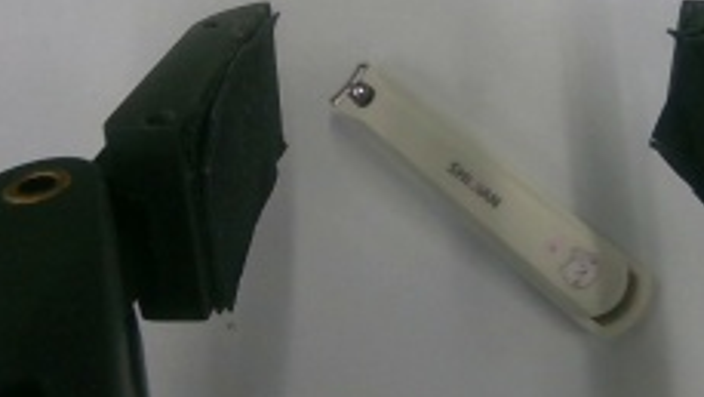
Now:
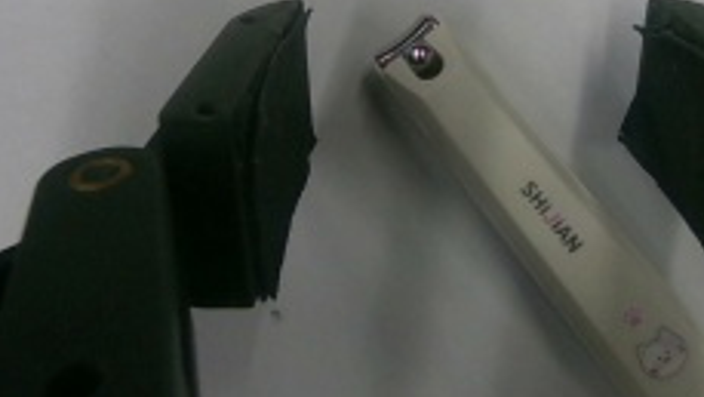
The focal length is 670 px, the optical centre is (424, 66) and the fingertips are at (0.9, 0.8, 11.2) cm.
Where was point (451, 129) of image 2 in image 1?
[389, 138]
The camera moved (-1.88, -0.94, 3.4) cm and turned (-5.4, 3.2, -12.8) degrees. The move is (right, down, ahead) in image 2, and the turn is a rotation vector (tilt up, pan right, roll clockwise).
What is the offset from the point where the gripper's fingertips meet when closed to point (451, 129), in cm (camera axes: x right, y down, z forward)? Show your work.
Match in image 1: (389, 138)
Lens distortion: small
With the camera's turn undone = (389, 138) rotated by (5.4, -3.2, 12.8) degrees = (344, 62)
Shift in x = 344 - 451 = -107 px
Pixels from centre = 344 - 424 = -80 px
Depth = (focal length * move right - pixels from centre * move ahead) / shift = (670 * (-1.88) - (-80) * 3.4) / (-107) = (-1259.6 - (-272)) / (-107) = -987.6 / (-107) = 9.2 cm
Right of the camera = (x - centre x) * depth / focal length = (451 - 424) * 9.2 / 670 = 0.4 cm
Down from the camera = (y - centre y) * depth / focal length = (129 - 66) * 9.2 / 670 = 0.9 cm
Offset = (right, down, depth) - fingertips = (0.4, 0.9, 9.2) - (0.9, 0.8, 11.2) = (-0.5, 0.1, -2.0) cm
Is that point where the fingertips would close? yes
